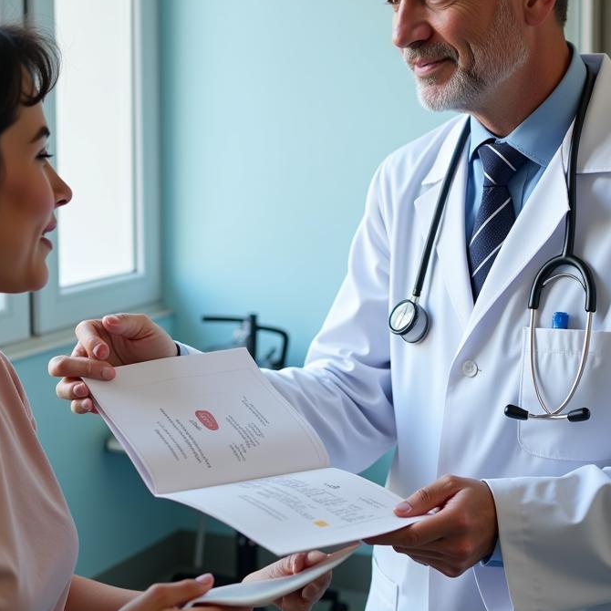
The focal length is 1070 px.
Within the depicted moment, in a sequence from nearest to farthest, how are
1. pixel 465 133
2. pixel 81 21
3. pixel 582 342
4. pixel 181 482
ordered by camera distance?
pixel 181 482, pixel 582 342, pixel 465 133, pixel 81 21

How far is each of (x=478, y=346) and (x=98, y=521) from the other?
1945mm

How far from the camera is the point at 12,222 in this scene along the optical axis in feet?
3.60

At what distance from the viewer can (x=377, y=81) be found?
307 centimetres

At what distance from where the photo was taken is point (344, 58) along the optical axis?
3.11 meters

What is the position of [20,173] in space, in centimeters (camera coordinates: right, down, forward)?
(-30, -14, 109)

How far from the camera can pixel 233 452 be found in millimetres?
1288

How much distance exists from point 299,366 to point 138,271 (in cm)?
61

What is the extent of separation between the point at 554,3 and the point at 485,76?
17cm

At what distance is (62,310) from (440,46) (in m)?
1.75

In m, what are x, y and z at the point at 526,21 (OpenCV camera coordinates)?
(0.33, -0.42, 1.58)

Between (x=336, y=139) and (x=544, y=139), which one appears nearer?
(x=544, y=139)

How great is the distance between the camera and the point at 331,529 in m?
1.10

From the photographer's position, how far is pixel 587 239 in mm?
1505

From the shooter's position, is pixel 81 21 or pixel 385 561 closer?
pixel 385 561

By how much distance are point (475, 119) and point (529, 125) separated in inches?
4.4

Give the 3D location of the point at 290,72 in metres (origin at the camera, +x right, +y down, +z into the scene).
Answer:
(-0.05, -0.70, 3.19)

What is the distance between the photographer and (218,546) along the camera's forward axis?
348 centimetres

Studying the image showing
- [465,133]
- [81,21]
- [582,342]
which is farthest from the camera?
[81,21]

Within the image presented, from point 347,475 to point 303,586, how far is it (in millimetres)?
154

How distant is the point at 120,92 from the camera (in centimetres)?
330

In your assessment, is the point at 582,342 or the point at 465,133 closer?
the point at 582,342

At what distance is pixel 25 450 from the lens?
1.22 m
